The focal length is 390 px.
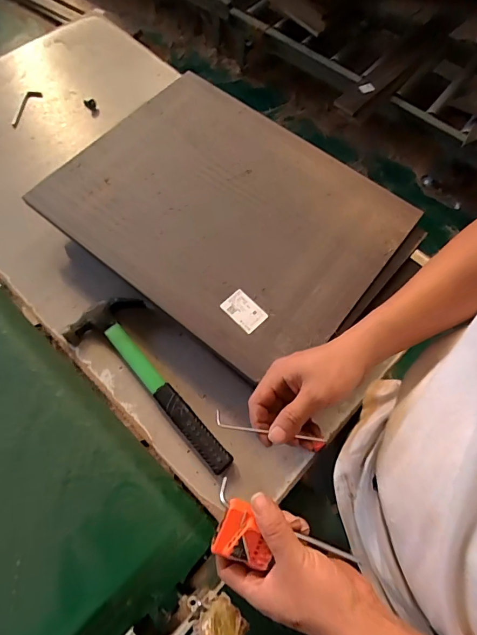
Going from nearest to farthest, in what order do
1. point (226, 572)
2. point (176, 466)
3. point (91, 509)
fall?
point (226, 572)
point (91, 509)
point (176, 466)

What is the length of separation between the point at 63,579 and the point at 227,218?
0.528 meters

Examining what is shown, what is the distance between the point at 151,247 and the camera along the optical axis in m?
0.578

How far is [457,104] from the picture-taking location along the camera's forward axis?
1661 millimetres

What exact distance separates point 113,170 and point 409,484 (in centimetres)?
60.2

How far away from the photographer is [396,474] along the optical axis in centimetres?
36.9

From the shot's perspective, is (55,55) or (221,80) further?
(221,80)

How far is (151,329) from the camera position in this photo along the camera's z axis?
621 mm

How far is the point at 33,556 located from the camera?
468 millimetres

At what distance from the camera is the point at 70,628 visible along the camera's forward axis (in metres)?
0.434

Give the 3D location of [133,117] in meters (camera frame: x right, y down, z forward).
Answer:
(-0.181, -0.346, 0.666)

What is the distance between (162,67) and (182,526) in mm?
900

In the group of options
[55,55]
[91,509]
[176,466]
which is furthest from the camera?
[55,55]

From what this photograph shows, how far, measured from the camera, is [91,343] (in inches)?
23.78

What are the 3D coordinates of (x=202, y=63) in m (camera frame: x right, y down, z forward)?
(-0.213, -1.486, 2.254)

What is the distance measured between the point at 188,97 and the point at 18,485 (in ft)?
2.150

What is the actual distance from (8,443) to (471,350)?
22.19 inches

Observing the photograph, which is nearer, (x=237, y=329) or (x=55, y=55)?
(x=237, y=329)

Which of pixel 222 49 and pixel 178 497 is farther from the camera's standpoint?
pixel 222 49

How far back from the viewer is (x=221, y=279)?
56.5 centimetres

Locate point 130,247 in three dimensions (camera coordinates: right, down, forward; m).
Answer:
(-0.159, -0.103, 0.571)

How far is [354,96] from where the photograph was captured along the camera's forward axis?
160.0 cm

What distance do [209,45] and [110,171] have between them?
204.1 cm
